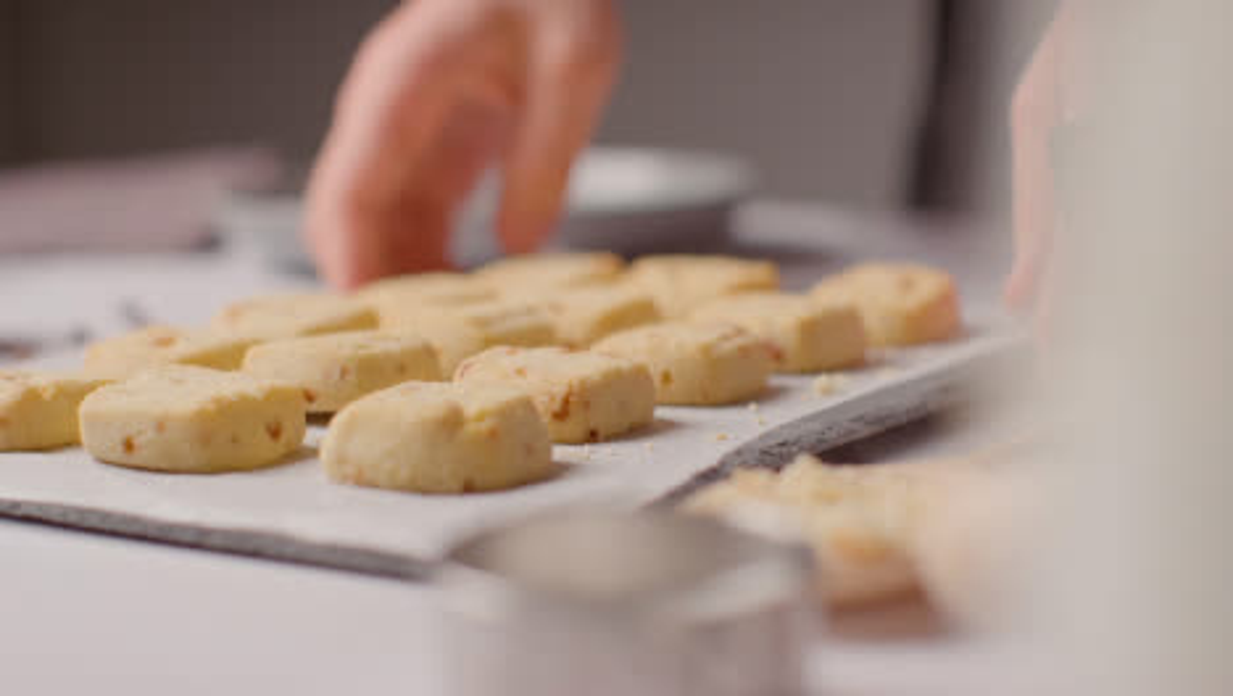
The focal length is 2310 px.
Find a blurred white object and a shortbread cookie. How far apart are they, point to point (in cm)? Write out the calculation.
Blurred white object: pixel (591, 206), depth ≈ 94.3 cm
Shortbread cookie: pixel (833, 520), depth ≈ 46.3 cm
Difference across the image ≈ 10.7 cm
Depth difference = 94.3 − 46.3 = 48.0 cm
Straight-line distance = √(difference across the image² + depth difference²) = √(10.7² + 48.0²) = 49.2 cm
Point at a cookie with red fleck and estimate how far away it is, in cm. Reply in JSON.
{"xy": [438, 438], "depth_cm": 53.3}
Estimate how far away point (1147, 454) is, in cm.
37.6
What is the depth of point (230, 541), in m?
0.52
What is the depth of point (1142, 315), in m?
0.37
